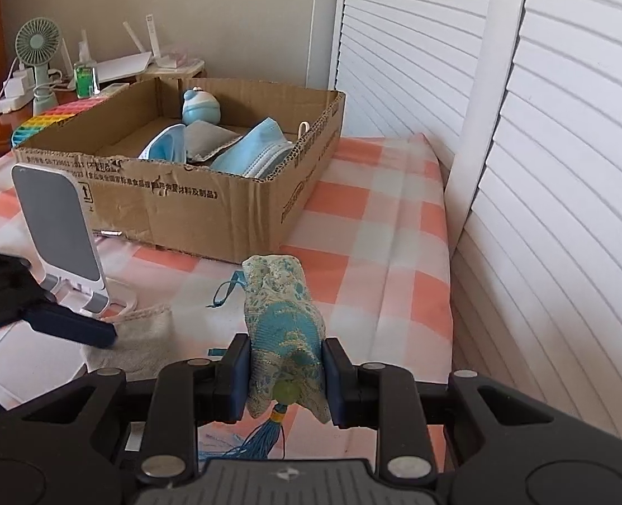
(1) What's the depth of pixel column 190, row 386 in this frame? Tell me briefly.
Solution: The depth is 8.4 centimetres.
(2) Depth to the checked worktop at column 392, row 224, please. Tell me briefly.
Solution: Around 36.9 centimetres.
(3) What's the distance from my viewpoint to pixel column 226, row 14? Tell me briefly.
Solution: About 92.1 centimetres from the camera.
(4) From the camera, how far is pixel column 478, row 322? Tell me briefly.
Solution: Approximately 38.1 centimetres.
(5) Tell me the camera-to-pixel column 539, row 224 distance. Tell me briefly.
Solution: Around 29.0 centimetres.
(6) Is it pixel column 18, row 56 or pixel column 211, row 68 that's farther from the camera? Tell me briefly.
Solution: That's pixel column 211, row 68.
